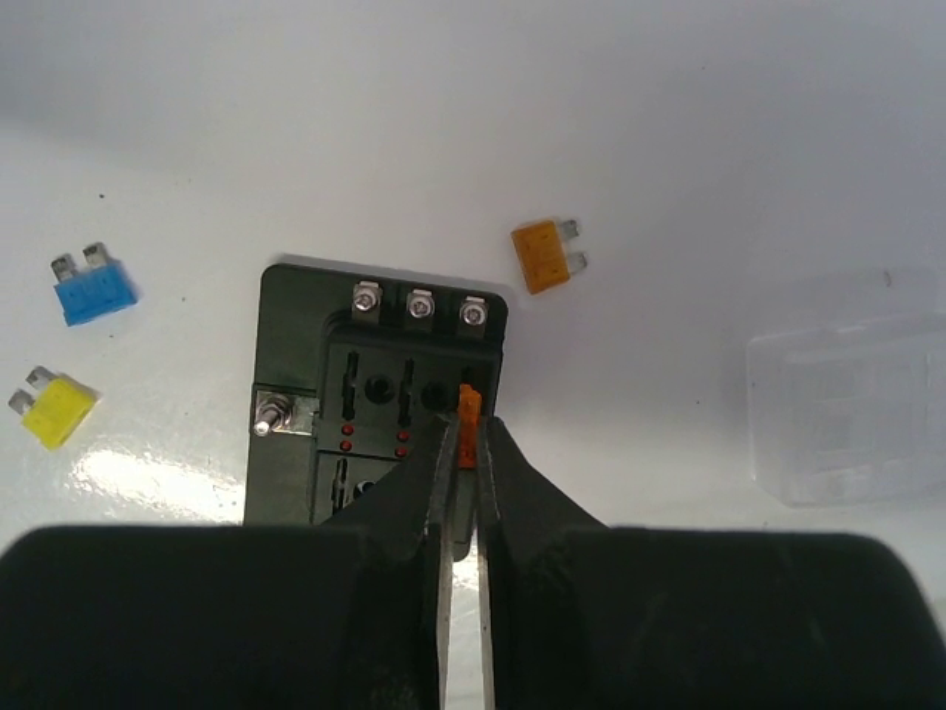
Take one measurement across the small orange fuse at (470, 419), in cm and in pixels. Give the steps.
Physical span ≈ 2.1 cm
Edge pixels: (470, 386), (470, 468)
Apparent span = 468 − 386 = 82 px
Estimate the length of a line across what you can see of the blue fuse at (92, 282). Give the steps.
Physical span ≈ 2.0 cm
Edge pixels: (58, 295), (121, 271)
Apparent span = √((121 − 58)² + (295 − 271)²) = 67 px
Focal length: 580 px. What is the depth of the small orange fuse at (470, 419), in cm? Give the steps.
Distance = focal length × physical span ÷ apparent span = 580 × 2.1 ÷ 82 = 14.9 cm
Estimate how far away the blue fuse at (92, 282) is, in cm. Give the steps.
Distance = focal length × physical span ÷ apparent span = 580 × 2.0 ÷ 67 = 17.3 cm
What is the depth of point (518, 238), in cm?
16.6
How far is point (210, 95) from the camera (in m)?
0.156
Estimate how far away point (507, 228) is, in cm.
16.7
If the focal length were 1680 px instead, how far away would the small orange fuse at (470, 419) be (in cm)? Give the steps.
Distance = focal length × physical span ÷ apparent span = 1680 × 2.1 ÷ 82 = 43.0 cm
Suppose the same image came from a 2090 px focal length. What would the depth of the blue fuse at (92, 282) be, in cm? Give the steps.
Distance = focal length × physical span ÷ apparent span = 2090 × 2.0 ÷ 67 = 62.4 cm
